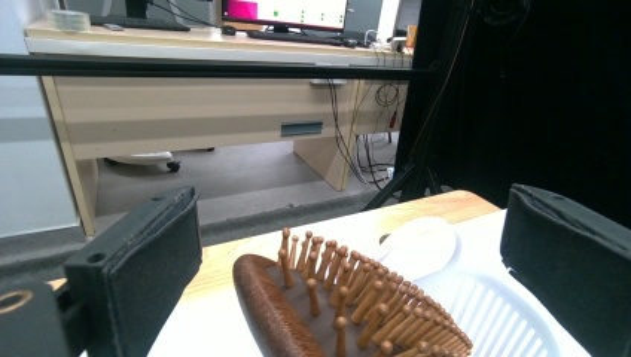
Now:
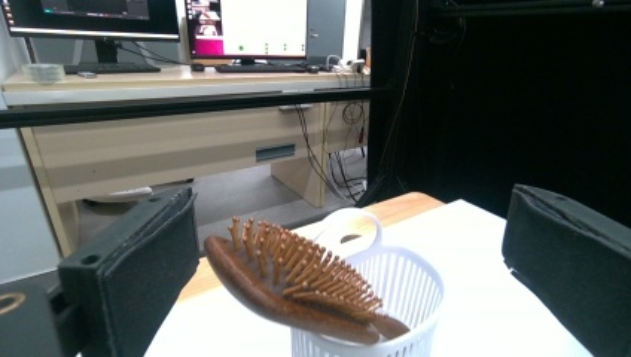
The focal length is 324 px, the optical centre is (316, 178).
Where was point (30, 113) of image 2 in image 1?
[49, 61]
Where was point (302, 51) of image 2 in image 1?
[340, 23]
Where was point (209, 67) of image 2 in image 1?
[240, 32]
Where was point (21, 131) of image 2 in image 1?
[43, 81]
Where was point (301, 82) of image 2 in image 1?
[336, 56]
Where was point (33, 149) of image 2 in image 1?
[54, 101]
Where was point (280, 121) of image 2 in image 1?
[309, 96]
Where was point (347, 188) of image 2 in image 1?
[371, 173]
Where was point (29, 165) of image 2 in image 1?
[49, 118]
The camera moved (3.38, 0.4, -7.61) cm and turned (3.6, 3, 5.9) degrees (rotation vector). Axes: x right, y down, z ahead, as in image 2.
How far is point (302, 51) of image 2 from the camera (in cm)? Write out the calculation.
Same point in image 1: (340, 23)
Lens distortion: small
Without the rotation = (340, 23) rotated by (-3.6, -3, -5.9) degrees = (308, 47)
Parallax in x = 308 - 302 = 6 px, too small to triangulate
Estimated depth ≈ 176.9 cm
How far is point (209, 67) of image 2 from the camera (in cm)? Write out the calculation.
Same point in image 1: (240, 32)
Lens distortion: small
Without the rotation = (240, 32) rotated by (-3.6, -3, -5.9) degrees = (211, 63)
Parallax in y = 63 - 67 = -4 px, too small to triangulate
Estimated depth ≈ 156.1 cm
